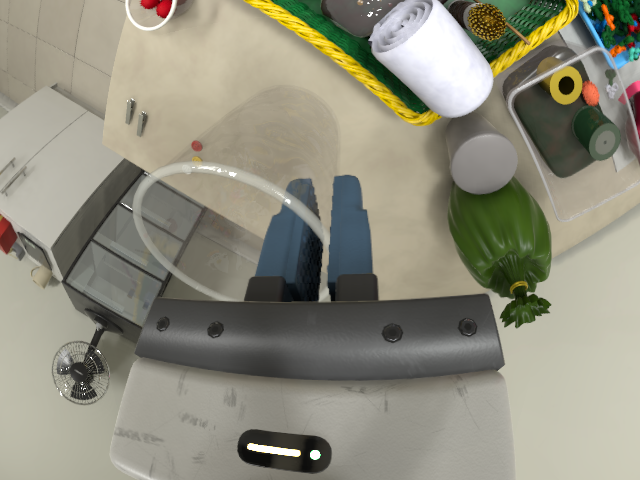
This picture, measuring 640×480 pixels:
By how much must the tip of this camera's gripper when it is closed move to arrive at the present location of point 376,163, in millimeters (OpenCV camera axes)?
(81, -101, 285)

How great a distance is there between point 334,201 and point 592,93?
38.2cm

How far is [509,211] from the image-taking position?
30.2 cm

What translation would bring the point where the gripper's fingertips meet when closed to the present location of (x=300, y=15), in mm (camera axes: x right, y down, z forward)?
(-24, -219, 104)

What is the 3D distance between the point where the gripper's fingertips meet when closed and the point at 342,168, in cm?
31.8

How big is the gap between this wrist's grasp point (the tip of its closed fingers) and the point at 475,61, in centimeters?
20.2

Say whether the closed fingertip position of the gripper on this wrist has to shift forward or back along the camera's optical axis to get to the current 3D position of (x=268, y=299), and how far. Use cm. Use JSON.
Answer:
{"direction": "back", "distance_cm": 5.3}

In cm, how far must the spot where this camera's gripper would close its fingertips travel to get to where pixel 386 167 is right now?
31.8

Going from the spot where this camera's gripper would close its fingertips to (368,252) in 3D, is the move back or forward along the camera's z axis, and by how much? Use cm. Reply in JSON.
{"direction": "back", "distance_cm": 4.5}

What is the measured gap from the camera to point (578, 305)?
41.1cm

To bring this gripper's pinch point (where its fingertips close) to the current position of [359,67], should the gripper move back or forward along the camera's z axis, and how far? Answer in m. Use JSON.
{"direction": "forward", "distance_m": 0.118}

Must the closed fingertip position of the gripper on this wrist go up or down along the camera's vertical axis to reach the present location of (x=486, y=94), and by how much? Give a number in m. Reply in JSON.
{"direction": "up", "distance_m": 0.120}

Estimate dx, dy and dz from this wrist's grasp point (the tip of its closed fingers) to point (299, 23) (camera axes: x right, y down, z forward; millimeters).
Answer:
(-24, -195, 91)

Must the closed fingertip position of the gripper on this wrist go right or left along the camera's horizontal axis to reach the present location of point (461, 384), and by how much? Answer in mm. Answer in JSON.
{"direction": "right", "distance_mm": 25}

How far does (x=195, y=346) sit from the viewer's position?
2.54 inches

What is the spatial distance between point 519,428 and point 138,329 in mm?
1207

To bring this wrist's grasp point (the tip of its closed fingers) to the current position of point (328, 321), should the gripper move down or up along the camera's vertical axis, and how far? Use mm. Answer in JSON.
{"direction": "down", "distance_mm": 33}

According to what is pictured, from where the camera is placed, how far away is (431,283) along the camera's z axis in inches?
24.55

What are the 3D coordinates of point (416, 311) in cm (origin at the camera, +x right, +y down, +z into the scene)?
(2.2, 1.7, 6.3)

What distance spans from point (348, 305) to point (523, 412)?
2.033 ft
